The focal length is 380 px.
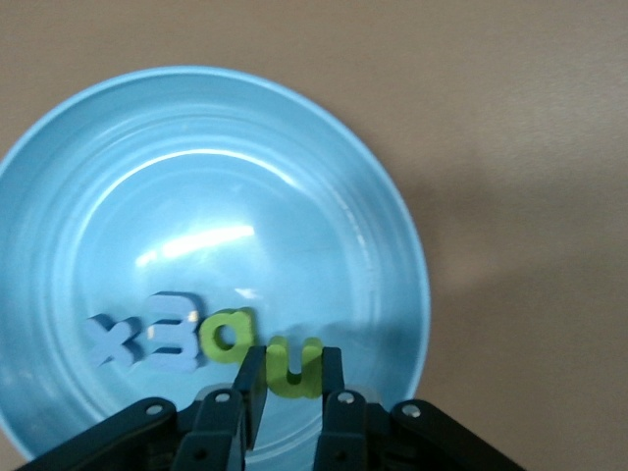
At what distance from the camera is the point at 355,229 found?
16.8cm

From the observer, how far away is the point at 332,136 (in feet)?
0.499

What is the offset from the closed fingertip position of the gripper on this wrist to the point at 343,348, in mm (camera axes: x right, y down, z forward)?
(23, -12, 12)

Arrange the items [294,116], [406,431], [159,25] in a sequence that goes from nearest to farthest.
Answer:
[406,431] < [294,116] < [159,25]

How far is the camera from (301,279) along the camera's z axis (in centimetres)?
17.7

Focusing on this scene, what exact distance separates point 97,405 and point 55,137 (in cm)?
12.7

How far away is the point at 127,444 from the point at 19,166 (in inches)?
5.18

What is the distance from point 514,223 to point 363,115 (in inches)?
3.34

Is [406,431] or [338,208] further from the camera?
[338,208]

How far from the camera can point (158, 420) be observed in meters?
0.105

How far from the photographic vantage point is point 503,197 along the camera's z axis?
172mm

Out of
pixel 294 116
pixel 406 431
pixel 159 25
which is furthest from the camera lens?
pixel 159 25

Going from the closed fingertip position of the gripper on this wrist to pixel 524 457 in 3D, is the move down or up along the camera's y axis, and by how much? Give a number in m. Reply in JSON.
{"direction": "down", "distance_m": 0.042}

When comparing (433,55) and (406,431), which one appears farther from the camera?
(433,55)

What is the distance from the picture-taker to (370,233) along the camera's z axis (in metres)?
0.164

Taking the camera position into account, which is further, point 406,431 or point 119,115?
point 119,115

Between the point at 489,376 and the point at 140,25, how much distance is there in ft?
0.768

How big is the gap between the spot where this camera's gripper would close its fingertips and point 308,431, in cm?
2.8

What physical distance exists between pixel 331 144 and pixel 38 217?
138mm

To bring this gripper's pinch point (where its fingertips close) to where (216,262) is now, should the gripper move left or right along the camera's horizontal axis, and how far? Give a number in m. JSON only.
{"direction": "left", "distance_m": 0.037}

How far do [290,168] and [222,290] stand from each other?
6.6 cm

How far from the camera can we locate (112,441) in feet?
0.314

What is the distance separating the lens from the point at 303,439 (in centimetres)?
17.3

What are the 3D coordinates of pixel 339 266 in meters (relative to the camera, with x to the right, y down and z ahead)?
(0.010, 0.012, 0.174)

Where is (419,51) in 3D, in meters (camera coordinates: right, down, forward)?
(0.046, -0.085, 0.171)

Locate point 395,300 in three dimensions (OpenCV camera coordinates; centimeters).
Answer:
(3.3, 2.6, 16.0)

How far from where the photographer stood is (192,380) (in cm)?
18.4
